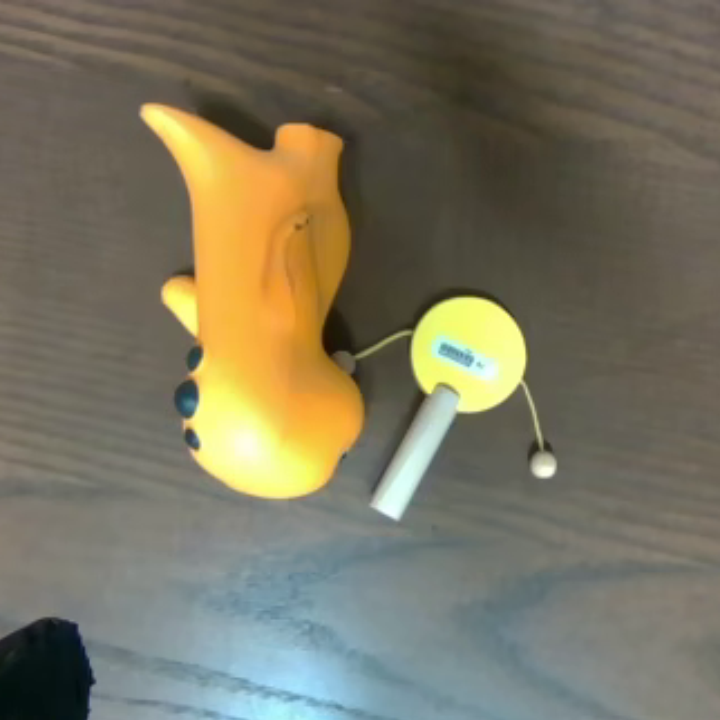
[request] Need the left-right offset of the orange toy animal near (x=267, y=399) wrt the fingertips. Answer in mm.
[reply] 52 left
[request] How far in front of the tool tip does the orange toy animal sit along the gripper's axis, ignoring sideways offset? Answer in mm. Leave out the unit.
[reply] 156
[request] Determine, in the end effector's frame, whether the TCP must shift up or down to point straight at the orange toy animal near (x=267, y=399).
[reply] down
